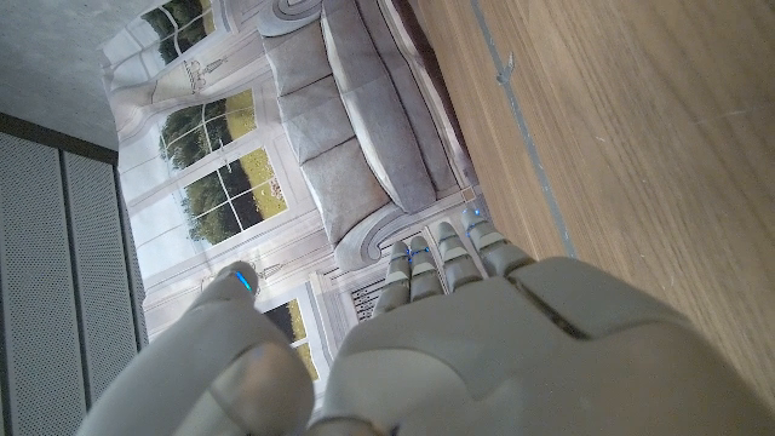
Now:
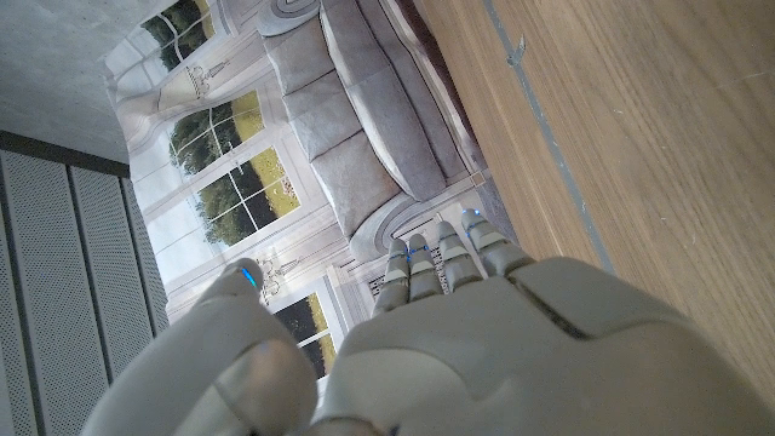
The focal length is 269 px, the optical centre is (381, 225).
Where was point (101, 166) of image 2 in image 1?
[96, 154]
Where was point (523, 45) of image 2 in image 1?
[512, 63]
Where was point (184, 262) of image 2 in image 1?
[165, 258]
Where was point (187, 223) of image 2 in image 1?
[171, 218]
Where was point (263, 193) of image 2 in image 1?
[250, 193]
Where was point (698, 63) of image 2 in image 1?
[678, 95]
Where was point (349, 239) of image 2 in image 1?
[334, 246]
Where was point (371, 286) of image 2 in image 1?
[353, 296]
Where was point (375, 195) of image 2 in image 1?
[364, 204]
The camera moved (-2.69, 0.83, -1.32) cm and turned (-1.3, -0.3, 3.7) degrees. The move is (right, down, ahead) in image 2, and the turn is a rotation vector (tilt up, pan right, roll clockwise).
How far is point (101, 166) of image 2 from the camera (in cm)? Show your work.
Match in image 1: (96, 154)
Lens distortion: small
Without the rotation = (96, 154) rotated by (1.3, 0.3, -3.7) degrees = (93, 166)
Shift in x = 93 - 101 = -8 px, too small to triangulate
Depth ≈ 135.5 cm
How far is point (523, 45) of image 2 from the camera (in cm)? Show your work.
Match in image 1: (512, 63)
Lens distortion: small, but non-square pixels can throw off triangulation
Depth ≈ 31.1 cm
